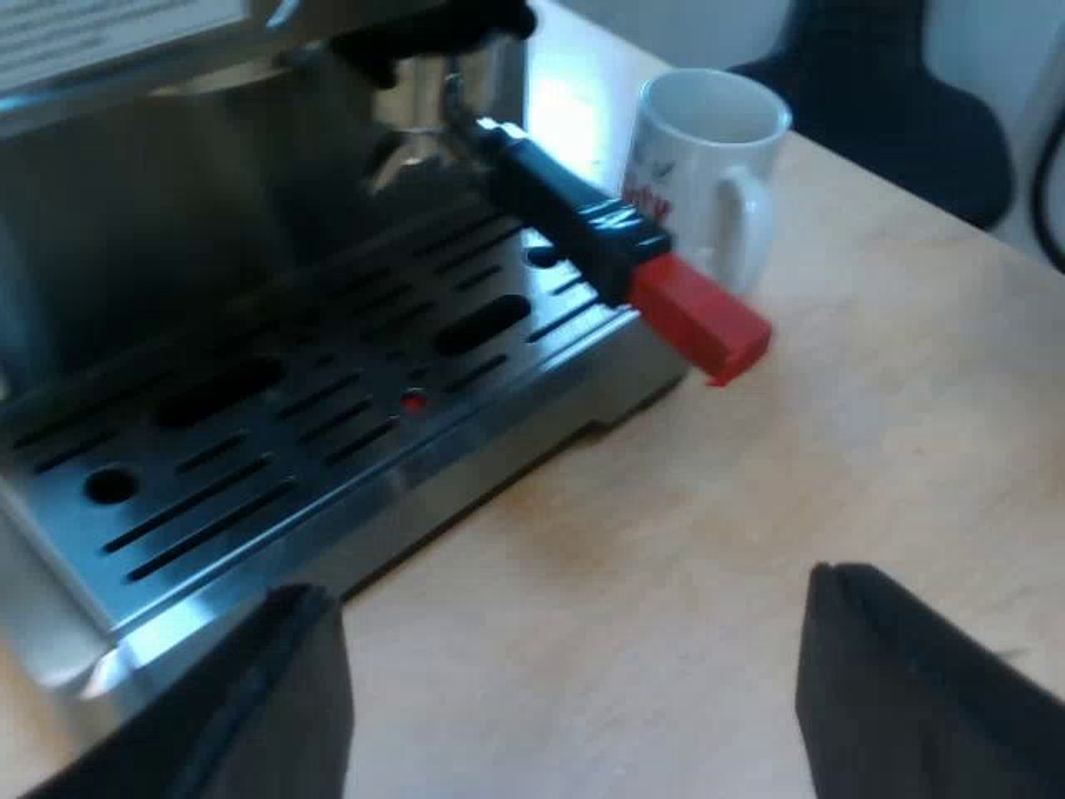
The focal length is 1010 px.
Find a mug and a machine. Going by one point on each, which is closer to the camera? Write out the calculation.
Mug: at (706, 148), depth ≈ 51.1 cm
Machine: at (300, 416), depth ≈ 40.0 cm
Comparison: 40.0 < 51.1
Answer: machine
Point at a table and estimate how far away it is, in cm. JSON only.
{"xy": [832, 466], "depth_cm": 49.5}
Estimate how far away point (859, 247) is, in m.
0.632
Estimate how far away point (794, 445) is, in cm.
50.2
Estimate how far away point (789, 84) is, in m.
1.120
